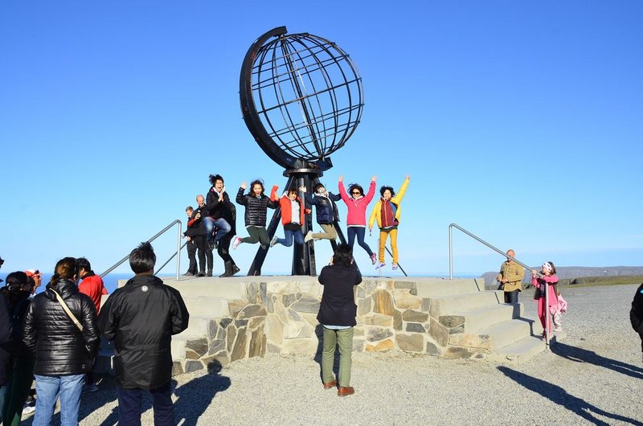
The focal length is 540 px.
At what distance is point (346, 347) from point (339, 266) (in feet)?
2.84

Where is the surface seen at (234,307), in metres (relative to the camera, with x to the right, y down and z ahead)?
(-1.20, 1.30, 7.43)

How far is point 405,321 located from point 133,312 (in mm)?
4959

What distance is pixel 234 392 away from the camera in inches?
237

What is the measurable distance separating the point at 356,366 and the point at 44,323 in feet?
13.7

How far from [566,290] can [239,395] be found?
17818mm

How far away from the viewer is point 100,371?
21.7 feet

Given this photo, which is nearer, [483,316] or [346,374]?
[346,374]

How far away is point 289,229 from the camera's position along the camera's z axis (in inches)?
386

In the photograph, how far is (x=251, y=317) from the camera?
304 inches

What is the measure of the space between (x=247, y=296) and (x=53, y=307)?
3.77 m

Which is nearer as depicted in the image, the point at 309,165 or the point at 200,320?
the point at 200,320

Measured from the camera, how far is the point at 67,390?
406 centimetres

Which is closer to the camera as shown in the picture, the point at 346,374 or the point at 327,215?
the point at 346,374

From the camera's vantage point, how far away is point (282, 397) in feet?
19.1

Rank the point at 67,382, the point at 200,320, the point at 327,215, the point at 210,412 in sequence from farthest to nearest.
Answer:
1. the point at 327,215
2. the point at 200,320
3. the point at 210,412
4. the point at 67,382

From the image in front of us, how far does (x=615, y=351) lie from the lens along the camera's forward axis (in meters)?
8.31

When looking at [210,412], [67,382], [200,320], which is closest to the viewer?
[67,382]

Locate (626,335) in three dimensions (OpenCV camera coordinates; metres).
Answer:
(5.42, 2.18, 9.61)

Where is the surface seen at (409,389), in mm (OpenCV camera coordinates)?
(994, 1993, 6109)

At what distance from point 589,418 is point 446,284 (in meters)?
3.61

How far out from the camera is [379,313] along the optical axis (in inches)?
321

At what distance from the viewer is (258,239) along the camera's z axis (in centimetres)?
960
